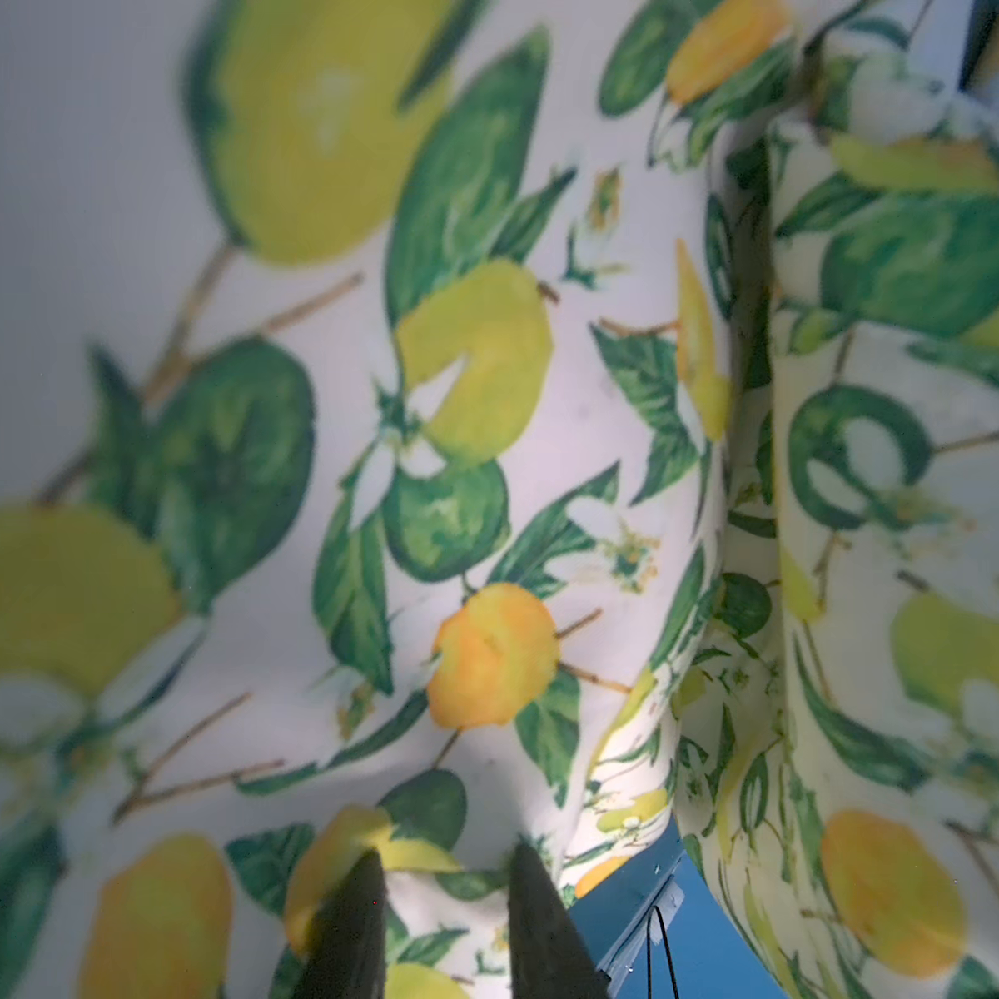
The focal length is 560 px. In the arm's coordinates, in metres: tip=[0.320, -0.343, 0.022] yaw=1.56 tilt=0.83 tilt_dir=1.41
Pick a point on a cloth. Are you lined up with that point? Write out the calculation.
Cloth: at (480, 434)
Going straight down, the gripper lands at: (451, 835)
Offset right in the image ≈ 0.011 m
Offset up in the image ≈ 0.064 m
Image right, in the arm's axes = (cos(yaw), sin(yaw)) = (cos(1.56), sin(1.56)) = (0.011, 1.000)
Image up, in the arm's axes = (-sin(yaw), cos(yaw)) = (-1.000, 0.011)
Move = offset right × image right + offset up × image up = 0.011 × (0.011, 1.000) + 0.064 × (-1.000, 0.011) = (-0.064, 0.012) m
New position = tip + move = (0.320, -0.343) + (-0.064, 0.012) = (0.256, -0.331) m
Distance to move = √((-0.064)² + 0.012²) = 0.065 m
Lined up (within 0.02 m)? 0.065 ≥ 0.02, so no
